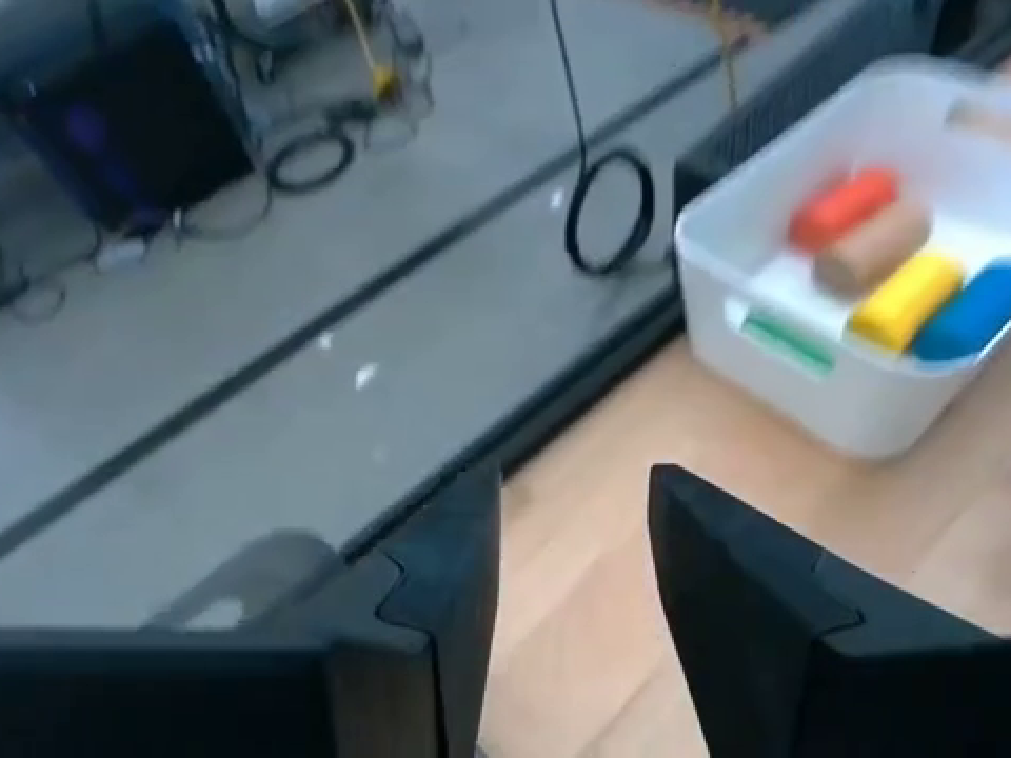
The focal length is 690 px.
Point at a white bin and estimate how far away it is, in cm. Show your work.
Location: (908, 251)
Opposite edges: (746, 387), (1010, 84)
Size in pixels = √((1010 - 746)² + (387 - 84)²) = 402 px
Real size ≈ 21.2 cm
Distance = focal length · real size / size in pixels = 690 · 21.2 / 402 = 36.4 cm
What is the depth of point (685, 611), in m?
0.090
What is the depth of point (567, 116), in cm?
206.9
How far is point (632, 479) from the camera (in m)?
0.336
